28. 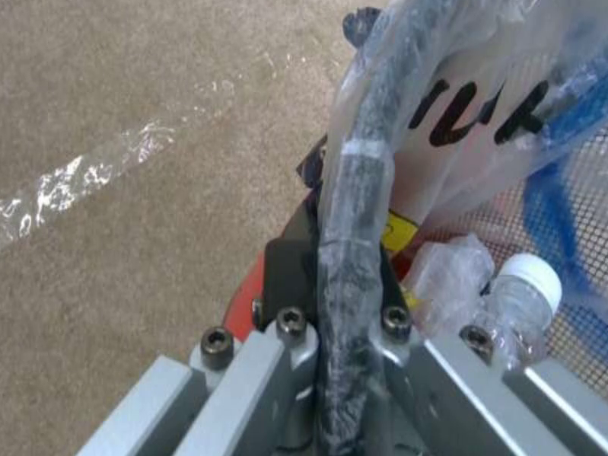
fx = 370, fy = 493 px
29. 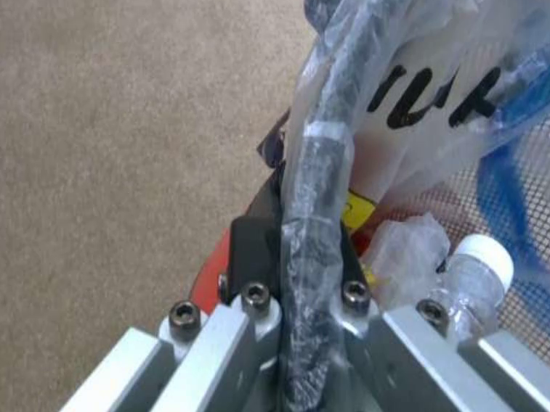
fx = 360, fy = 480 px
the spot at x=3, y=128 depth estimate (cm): 44.6
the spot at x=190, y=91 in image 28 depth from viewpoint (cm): 54.0
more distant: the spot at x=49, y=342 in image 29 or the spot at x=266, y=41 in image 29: spot at x=266, y=41 in image 29
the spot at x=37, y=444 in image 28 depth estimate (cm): 33.9
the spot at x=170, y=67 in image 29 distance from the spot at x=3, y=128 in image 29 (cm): 25.7
